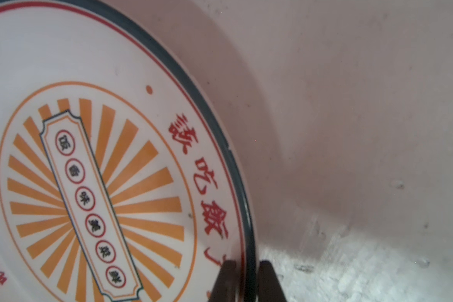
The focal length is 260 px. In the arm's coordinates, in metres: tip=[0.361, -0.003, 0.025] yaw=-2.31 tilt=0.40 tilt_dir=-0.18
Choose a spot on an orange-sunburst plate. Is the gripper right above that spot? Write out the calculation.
Orange-sunburst plate: at (74, 183)
Spot straight below the gripper: (247, 270)
Gap right in the image ≈ -0.083 m
Gap up in the image ≈ 0.024 m
Image right, in the arm's axes = (cos(yaw), sin(yaw)) = (cos(-2.31), sin(-2.31)) = (-0.674, -0.739)
Image up, in the arm's axes = (-sin(yaw), cos(yaw)) = (0.739, -0.674)
Move = gap right × image right + gap up × image up = -0.083 × (-0.674, -0.739) + 0.024 × (0.739, -0.674) = (0.074, 0.045) m
New position = tip + move = (0.361, -0.003) + (0.074, 0.045) = (0.435, 0.042) m
Length of the move = √(0.074² + 0.045²) = 0.087 m
Lined up (within 0.02 m)? 0.087 ≥ 0.02, so no
